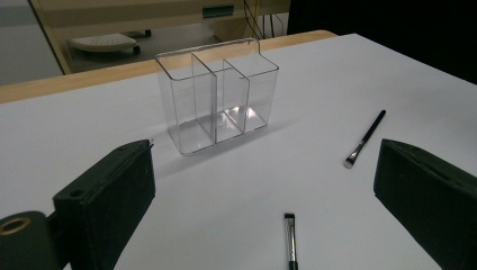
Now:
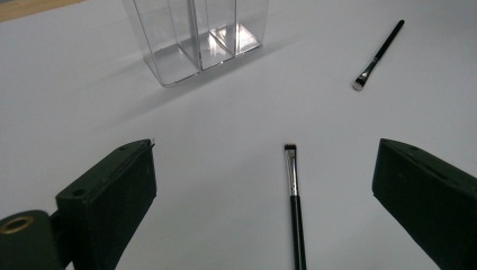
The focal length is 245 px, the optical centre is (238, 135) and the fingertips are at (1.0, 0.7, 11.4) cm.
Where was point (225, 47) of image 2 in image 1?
[236, 125]
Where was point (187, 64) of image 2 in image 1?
[203, 137]
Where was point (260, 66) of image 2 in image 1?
[265, 142]
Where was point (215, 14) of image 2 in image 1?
[230, 96]
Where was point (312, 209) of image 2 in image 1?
out of view
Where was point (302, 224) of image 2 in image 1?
out of view
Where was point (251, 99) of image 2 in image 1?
[256, 171]
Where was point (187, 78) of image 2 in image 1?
[202, 149]
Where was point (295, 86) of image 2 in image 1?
[294, 161]
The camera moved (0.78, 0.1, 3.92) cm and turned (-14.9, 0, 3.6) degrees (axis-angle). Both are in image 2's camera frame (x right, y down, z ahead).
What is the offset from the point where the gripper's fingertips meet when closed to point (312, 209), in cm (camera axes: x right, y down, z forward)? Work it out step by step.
Same point in image 1: out of view, so can't triangulate
Estimated depth ≈ 18.1 cm
Right of the camera = (x − centre x) × depth / focal length = (312 − 238) × 18.1 / 245 = 5.5 cm
Down from the camera = (y − centre y) × depth / focal length = (209 − 135) × 18.1 / 245 = 5.5 cm
From the fingertips = (right, down, depth) − fingertips = (5.5, 5.5, 18.1) − (1.0, 0.7, 11.4) = (4.5, 4.8, 6.7) cm
Between the fingers? no
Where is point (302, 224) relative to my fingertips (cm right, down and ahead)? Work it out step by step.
Same point in image 1: out of view, so can't triangulate
Estimated depth ≈ 17.5 cm
Right of the camera = (x − centre x) × depth / focal length = (302 − 238) × 17.5 / 245 = 4.6 cm
Down from the camera = (y − centre y) × depth / focal length = (224 − 135) × 17.5 / 245 = 6.4 cm
From the fingertips = (right, down, depth) − fingertips = (4.6, 6.4, 17.5) − (1.0, 0.7, 11.4) = (3.6, 5.7, 6.1) cm
Between the fingers? no
